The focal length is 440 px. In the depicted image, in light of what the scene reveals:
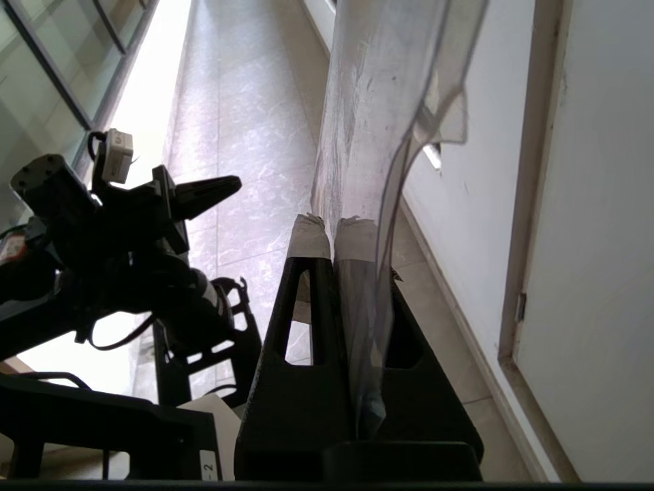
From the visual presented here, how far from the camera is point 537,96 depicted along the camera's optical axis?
698 millimetres

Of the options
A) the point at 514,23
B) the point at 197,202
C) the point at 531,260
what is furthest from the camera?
the point at 531,260

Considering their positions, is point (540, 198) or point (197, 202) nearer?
point (197, 202)

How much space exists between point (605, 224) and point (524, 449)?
0.80m

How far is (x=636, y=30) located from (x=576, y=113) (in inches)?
5.88

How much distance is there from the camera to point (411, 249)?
72.29 inches

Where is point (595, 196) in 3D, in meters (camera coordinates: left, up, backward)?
(-0.366, 0.067, -0.633)

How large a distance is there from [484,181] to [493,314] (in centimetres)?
36.7

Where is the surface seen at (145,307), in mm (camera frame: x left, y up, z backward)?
(209, -71, -499)

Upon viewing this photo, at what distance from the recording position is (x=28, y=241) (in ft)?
1.40

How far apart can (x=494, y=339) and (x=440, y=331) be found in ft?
1.22

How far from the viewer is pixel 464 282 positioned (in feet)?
4.26

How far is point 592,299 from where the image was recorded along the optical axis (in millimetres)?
715

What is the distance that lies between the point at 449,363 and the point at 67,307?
4.077ft

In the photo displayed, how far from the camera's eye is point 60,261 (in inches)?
17.09

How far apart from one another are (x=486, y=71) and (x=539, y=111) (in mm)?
114

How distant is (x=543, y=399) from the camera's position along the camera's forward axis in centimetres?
105.7

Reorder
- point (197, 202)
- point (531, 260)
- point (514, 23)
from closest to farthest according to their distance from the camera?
point (197, 202) → point (514, 23) → point (531, 260)

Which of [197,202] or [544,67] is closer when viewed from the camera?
[197,202]

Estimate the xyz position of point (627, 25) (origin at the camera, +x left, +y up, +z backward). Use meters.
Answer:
(-0.315, 0.231, -0.489)

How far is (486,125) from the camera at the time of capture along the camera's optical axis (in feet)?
2.73

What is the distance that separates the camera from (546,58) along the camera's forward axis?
658mm

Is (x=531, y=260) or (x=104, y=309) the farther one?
(x=531, y=260)
